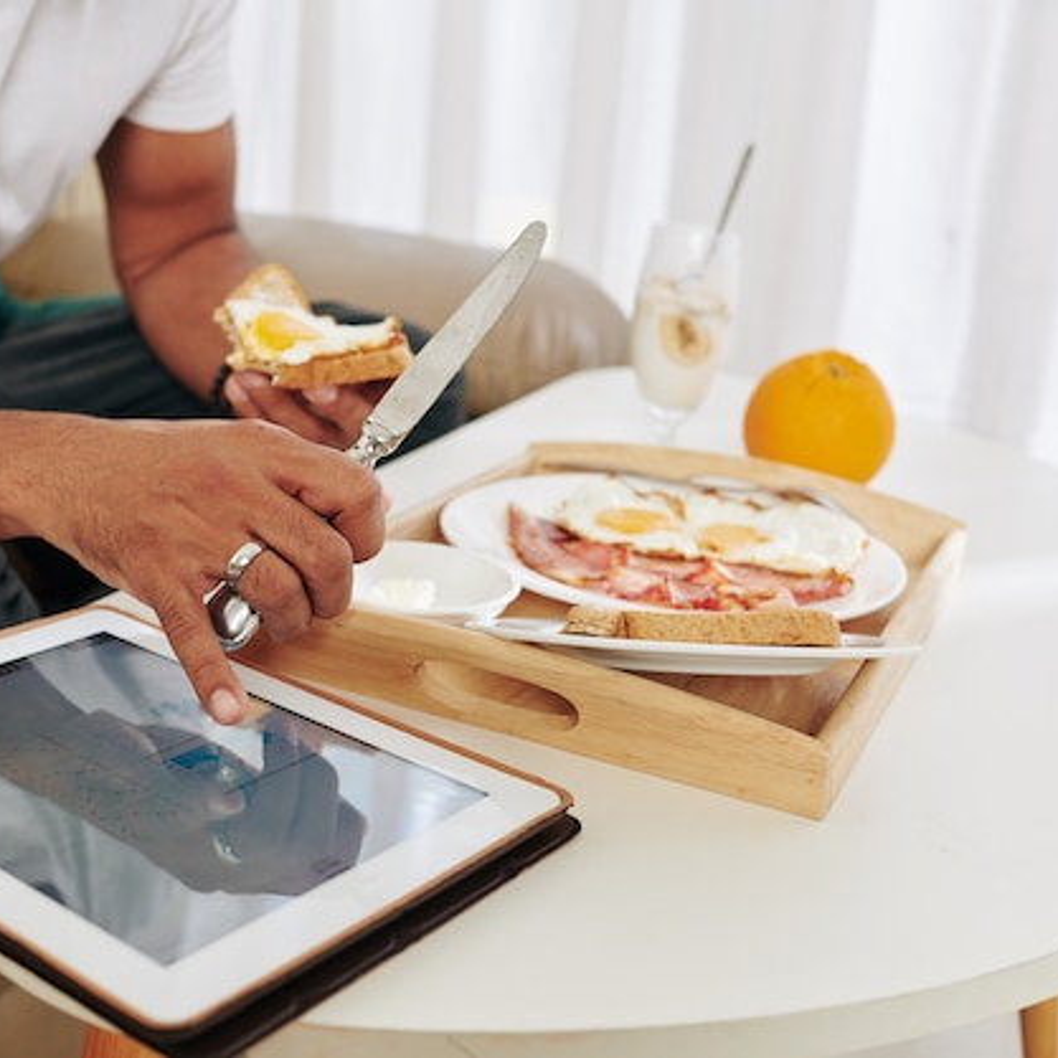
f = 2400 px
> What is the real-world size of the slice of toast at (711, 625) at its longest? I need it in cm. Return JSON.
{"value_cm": 12.1}
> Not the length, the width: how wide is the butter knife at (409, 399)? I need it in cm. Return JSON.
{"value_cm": 1.9}
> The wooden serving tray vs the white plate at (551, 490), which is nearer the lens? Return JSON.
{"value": "wooden serving tray"}
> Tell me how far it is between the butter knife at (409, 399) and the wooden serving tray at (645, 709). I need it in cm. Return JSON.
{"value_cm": 19.9}
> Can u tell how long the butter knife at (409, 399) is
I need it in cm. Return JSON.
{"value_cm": 24.9}
